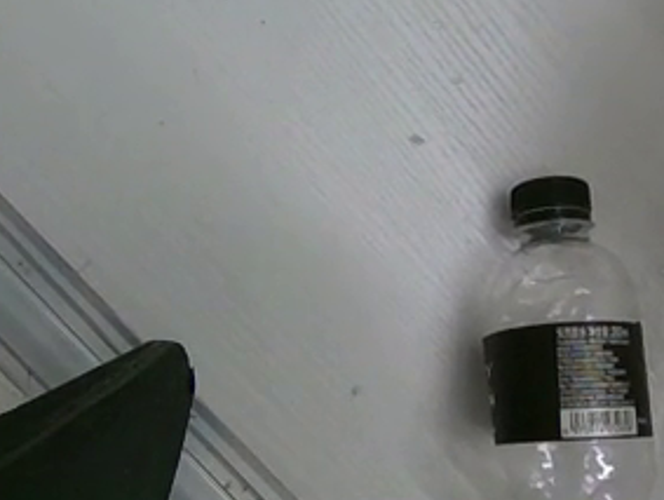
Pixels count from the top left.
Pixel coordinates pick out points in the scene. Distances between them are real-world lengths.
Let me check the distance from pixel column 573, row 231 to pixel column 383, row 235. No need to be exact.
Best guess: 8 cm.

How distant is pixel column 256, row 50 from pixel column 479, row 83? No need to be exact.
Approximately 9 cm.

Between pixel column 531, row 221 and pixel column 524, row 200, what's the distance? No need to be exact.
Somewhere around 1 cm.

